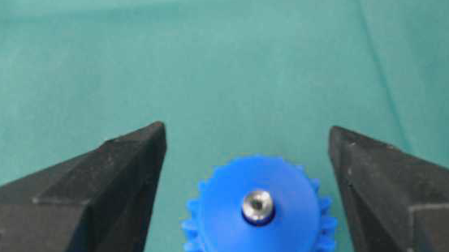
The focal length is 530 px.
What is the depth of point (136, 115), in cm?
28.2
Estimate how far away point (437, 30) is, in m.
0.304
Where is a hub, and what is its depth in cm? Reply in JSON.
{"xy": [256, 204], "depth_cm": 20.2}
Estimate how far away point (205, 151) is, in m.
0.269
